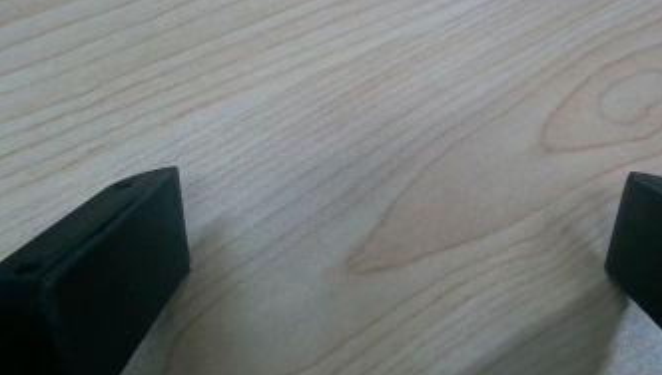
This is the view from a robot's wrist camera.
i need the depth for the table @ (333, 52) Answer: I'd say 4.7 inches.
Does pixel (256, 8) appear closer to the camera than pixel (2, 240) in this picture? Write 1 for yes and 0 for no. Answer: 0
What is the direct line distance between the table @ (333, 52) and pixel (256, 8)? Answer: Straight line: 1.1 inches.
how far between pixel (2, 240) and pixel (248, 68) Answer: About 2.8 inches apart.
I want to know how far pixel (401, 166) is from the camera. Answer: Roughly 4.1 inches from the viewpoint.
